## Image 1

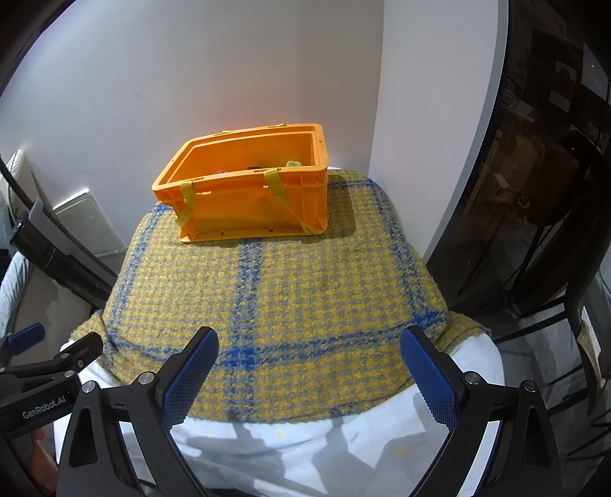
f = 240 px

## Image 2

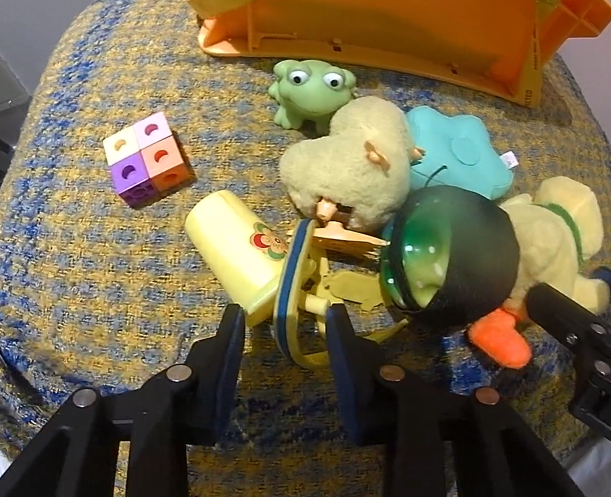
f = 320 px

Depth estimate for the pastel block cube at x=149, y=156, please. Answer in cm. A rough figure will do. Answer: 15
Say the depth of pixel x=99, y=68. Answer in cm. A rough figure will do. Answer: 18
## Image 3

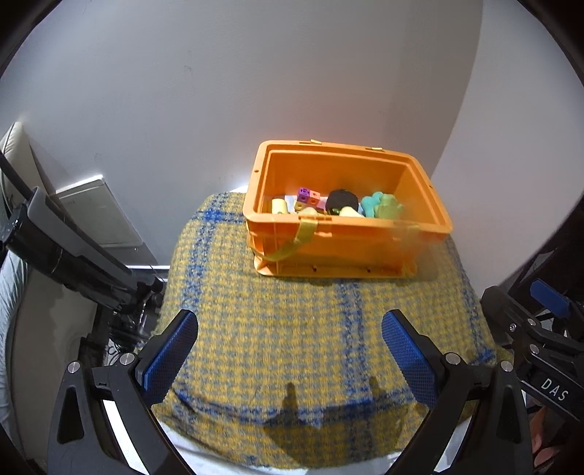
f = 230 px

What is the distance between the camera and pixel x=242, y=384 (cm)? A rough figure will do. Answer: 27
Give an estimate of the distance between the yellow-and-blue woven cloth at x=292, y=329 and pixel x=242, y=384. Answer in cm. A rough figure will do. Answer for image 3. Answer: 11
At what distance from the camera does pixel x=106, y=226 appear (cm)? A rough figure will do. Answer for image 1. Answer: 66
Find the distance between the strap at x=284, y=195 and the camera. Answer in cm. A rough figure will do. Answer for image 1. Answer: 34
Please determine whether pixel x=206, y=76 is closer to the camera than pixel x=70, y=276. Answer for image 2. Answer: No.
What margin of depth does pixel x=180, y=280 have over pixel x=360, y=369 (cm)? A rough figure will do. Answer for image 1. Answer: 10
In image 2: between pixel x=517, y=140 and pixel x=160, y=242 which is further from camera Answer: pixel x=517, y=140
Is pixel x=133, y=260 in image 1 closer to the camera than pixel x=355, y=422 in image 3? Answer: No.
